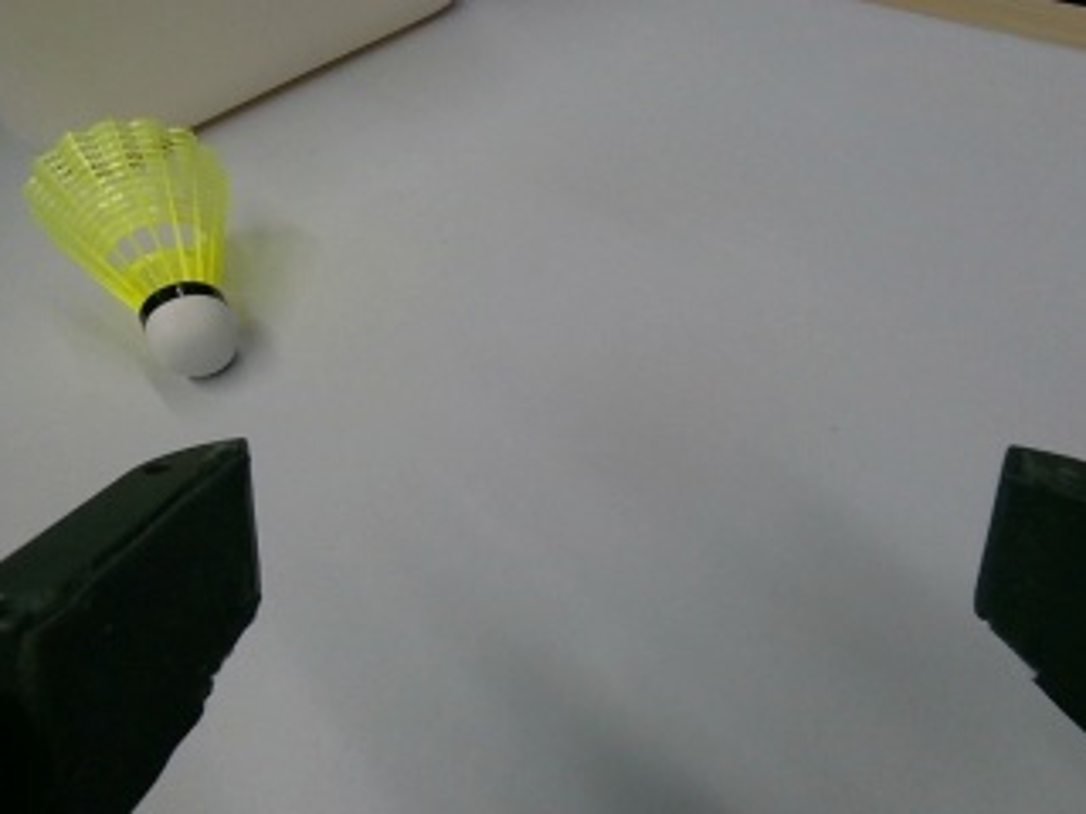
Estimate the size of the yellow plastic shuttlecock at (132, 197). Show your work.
Actual size ≈ 7.2 cm
Endpoints: (76, 133), (229, 306)
Apparent size = √((229 - 76)² + (306 - 133)²) = 231 px
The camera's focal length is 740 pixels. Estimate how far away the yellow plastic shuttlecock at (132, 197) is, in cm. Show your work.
Depth = focal length · actual size / apparent size = 740 · 7.2 / 231 = 23.1 cm
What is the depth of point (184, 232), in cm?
23.7
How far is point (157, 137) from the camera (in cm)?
24.1
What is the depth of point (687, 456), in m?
0.195
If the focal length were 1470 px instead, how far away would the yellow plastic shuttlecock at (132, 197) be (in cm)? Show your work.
Depth = focal length · actual size / apparent size = 1470 · 7.2 / 231 = 45.8 cm
